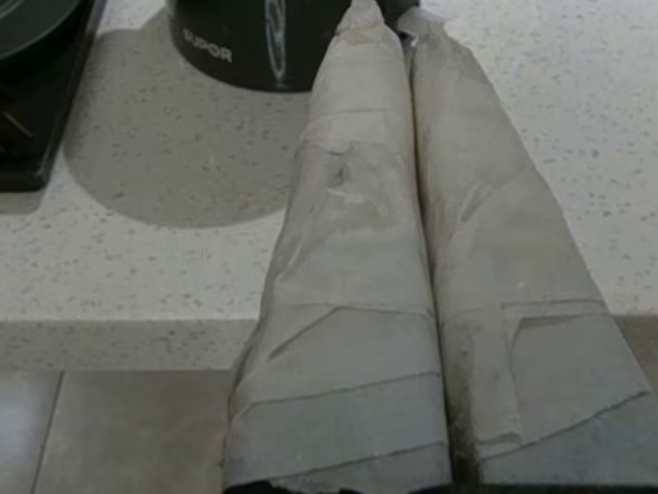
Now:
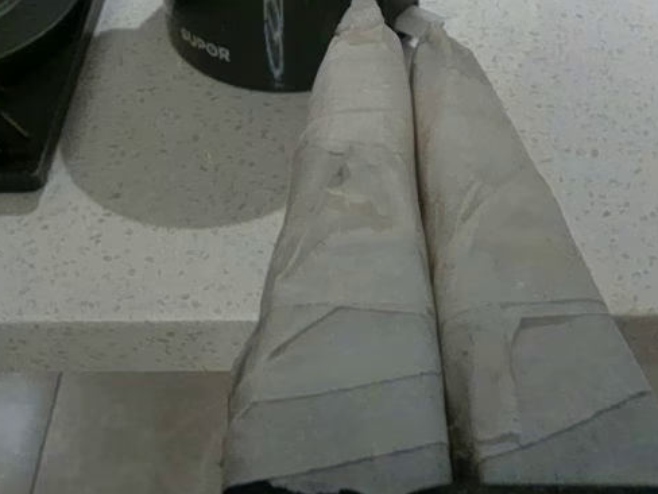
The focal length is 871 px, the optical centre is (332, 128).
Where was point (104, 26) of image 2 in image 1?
[106, 26]
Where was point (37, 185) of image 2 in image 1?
[39, 185]
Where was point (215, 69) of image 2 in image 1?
[216, 69]
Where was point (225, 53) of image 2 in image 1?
[227, 53]
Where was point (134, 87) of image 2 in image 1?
[136, 87]
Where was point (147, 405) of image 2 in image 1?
[148, 406]
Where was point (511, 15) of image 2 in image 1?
[512, 16]
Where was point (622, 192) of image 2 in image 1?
[622, 192]
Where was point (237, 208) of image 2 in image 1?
[239, 208]
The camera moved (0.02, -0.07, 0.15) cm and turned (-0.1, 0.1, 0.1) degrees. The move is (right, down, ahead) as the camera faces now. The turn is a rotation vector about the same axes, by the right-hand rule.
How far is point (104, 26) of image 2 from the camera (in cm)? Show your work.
Match in image 1: (106, 26)
Lens distortion: small
Corrected for the turn = (106, 26) rotated by (0.1, -0.1, -0.1) degrees = (104, 25)
Parallax in y = 25 - 26 = -1 px, too small to triangulate
Depth by eye ≈ 46.6 cm
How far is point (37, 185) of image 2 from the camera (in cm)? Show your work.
Match in image 1: (39, 185)
Lens distortion: small
Corrected for the turn = (39, 185) rotated by (0.1, -0.1, -0.1) degrees = (37, 184)
Parallax in y = 184 - 185 = -1 px, too small to triangulate
Depth by eye ≈ 38.6 cm
